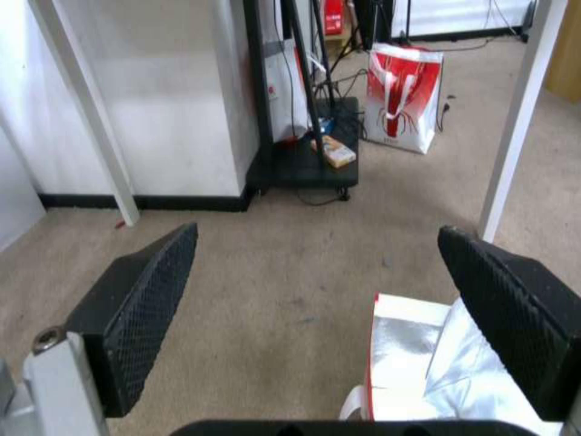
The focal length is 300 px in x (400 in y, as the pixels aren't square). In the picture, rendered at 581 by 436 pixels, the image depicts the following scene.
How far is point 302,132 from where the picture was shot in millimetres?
1152

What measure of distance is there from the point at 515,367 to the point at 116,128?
1.16 meters

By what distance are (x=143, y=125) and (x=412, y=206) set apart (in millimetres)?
929

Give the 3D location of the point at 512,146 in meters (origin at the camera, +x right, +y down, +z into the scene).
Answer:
(0.523, -0.131, 0.675)

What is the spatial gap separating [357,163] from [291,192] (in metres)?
0.26

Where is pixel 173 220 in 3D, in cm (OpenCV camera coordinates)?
(-42.6, 0.0, 107.6)

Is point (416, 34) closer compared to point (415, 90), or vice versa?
point (415, 90)

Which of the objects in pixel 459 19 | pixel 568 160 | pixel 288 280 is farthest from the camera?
pixel 459 19

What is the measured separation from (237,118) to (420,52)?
28.48 inches

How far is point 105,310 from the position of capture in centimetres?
7.3

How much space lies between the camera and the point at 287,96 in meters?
1.07

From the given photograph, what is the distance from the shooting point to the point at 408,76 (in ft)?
3.65

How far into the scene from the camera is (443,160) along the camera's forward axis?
1.16 m

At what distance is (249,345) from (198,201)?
52.5cm

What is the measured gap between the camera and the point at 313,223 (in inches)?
38.22

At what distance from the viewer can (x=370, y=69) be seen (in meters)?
1.21

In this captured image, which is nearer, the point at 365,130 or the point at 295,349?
the point at 295,349

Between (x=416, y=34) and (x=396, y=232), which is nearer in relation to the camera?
(x=396, y=232)

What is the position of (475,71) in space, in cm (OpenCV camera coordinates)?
(118.9, -71.6, 184.6)

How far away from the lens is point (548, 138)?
1177mm

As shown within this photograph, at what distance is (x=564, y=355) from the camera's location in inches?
2.61

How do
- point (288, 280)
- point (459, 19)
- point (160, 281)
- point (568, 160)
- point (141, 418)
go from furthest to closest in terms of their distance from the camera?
1. point (459, 19)
2. point (568, 160)
3. point (288, 280)
4. point (141, 418)
5. point (160, 281)

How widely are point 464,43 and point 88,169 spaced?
264.4 cm
